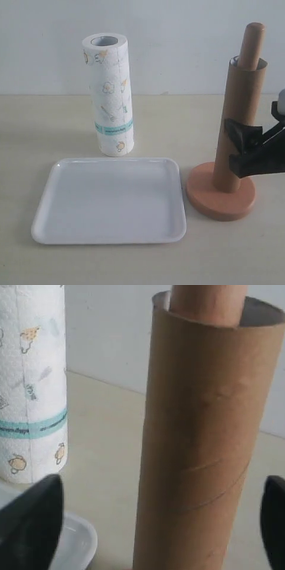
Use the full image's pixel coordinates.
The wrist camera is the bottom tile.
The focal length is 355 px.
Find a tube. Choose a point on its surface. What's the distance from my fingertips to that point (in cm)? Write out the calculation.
Where the fingertips would meet: at (165, 499), depth ≈ 12.0 cm
Tube: at (204, 448), depth ≈ 13.4 cm
Forward = object depth - fingertip depth = 13.4 - 12.0 = 1.4 cm
Right of the fingertips ≈ 1.5 cm
Down from the fingertips ≈ -1.5 cm
Distance = sqrt(forward^2 + right^2 + down^2) = sqrt(1.4^2 + 1.5^2 + (-1.5)^2) = 2.5 cm
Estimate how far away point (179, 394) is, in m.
0.126
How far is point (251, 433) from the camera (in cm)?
14.0
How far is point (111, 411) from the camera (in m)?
0.544
